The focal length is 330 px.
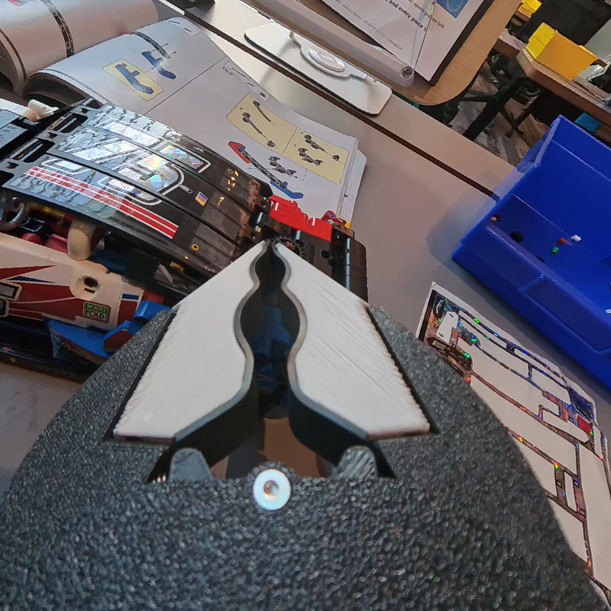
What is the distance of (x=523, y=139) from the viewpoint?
10.761 ft

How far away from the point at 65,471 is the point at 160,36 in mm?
362

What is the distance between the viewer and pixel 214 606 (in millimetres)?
43

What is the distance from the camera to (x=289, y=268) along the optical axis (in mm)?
115

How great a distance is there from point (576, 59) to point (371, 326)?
2.03 metres

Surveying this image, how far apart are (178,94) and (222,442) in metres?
0.29

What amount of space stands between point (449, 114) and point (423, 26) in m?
1.62

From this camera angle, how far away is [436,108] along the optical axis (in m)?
1.66

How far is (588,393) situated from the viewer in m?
0.31

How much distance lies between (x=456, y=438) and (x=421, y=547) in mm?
23

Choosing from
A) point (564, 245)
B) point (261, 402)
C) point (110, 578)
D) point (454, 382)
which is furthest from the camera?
point (564, 245)

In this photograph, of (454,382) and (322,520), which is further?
(454,382)

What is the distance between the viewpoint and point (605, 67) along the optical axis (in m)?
4.00

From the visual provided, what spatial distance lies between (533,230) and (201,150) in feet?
1.51

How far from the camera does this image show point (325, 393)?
7.4 centimetres

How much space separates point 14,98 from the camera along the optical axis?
7.96 inches

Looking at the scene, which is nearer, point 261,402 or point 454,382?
point 454,382

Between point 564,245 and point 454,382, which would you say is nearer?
point 454,382

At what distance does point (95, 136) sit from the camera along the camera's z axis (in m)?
0.13

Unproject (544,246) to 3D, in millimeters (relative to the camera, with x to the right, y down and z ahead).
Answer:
(298, -78, 444)

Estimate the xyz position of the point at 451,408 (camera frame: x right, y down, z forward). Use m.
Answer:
(0.030, 0.021, 0.074)

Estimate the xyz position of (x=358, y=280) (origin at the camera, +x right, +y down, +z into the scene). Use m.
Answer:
(0.028, -0.015, 0.186)

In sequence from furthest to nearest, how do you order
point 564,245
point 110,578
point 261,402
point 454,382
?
point 564,245 > point 261,402 > point 454,382 > point 110,578
